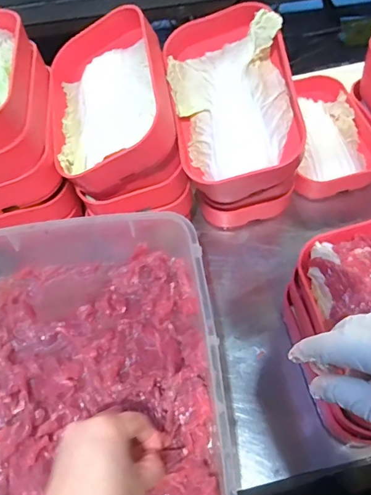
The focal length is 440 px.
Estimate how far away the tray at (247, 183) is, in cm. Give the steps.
Edges: (213, 14), (256, 202)
Physical size ≈ 20.2 cm
Size in pixels = √((256 - 213)² + (202 - 14)²) = 193 px
Distance from the camera = focal length × physical size / size in pixels = 440 × 20.2 / 193 = 46.1 cm
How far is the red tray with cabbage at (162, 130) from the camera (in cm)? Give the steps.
Edges: (113, 10), (113, 197)
Physical size ≈ 19.3 cm
Size in pixels = 197 - 10 = 187 px
Distance from the camera = focal length × physical size / size in pixels = 440 × 19.3 / 187 = 45.4 cm
